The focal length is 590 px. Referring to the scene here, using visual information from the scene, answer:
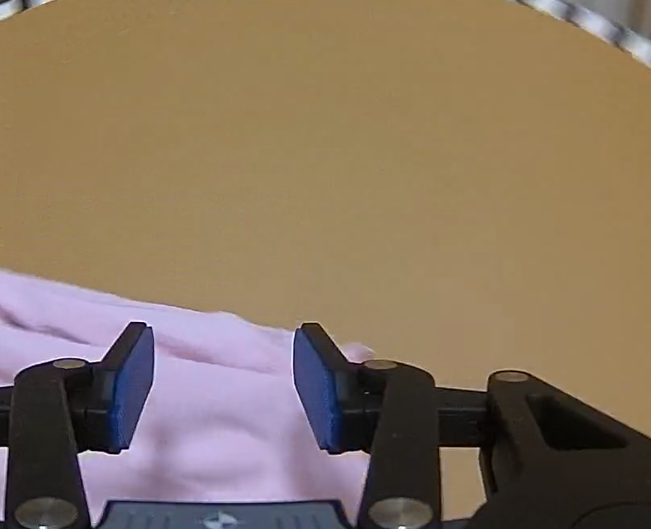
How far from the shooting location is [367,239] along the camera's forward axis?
29.6 centimetres

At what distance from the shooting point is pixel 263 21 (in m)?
0.41

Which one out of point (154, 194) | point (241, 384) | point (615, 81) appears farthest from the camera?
point (615, 81)

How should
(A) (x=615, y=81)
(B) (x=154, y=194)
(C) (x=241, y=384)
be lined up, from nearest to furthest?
1. (C) (x=241, y=384)
2. (B) (x=154, y=194)
3. (A) (x=615, y=81)

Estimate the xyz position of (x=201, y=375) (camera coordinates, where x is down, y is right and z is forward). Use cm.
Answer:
(4.6, -5.0, 24.7)

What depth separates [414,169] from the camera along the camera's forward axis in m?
0.33

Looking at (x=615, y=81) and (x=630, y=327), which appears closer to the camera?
(x=630, y=327)

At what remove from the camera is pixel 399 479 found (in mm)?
69

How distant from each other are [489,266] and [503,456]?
0.700 feet

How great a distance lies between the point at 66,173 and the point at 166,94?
8.4cm

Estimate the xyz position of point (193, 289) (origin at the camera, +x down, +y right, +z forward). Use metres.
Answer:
(0.012, -0.060, 0.276)

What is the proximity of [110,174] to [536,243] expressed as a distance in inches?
9.03

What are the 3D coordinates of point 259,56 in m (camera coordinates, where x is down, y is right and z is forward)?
(-0.136, -0.042, 0.387)

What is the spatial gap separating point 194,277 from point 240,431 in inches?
3.22

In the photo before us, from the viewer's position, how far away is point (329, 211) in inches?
12.05

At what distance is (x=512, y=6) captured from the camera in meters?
0.43

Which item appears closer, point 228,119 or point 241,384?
point 241,384

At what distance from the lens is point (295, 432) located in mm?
232

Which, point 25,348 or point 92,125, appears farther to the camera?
point 92,125

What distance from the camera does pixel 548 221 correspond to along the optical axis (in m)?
0.30

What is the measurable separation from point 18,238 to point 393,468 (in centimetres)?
28.3

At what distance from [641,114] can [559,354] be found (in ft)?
0.64

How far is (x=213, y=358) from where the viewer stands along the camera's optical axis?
0.830 ft
